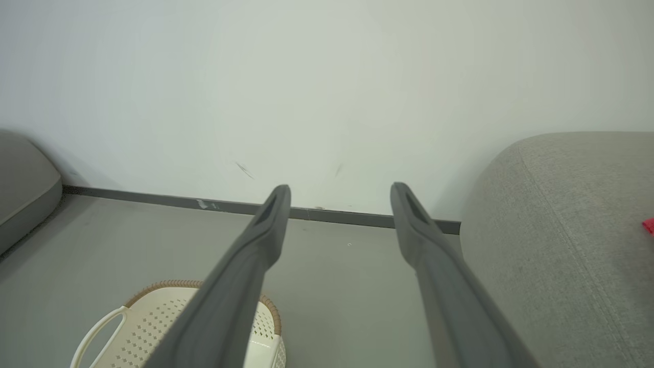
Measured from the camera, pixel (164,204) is thirty-two inches away.
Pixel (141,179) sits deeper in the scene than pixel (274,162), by seven inches.
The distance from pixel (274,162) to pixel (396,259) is fourteen inches.
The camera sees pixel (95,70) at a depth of twenty-one inches.
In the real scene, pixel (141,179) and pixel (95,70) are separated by thirteen inches, point to point.
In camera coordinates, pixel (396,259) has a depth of twenty-three inches.
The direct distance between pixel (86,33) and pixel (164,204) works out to twenty inches.
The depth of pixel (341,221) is twenty-seven inches.
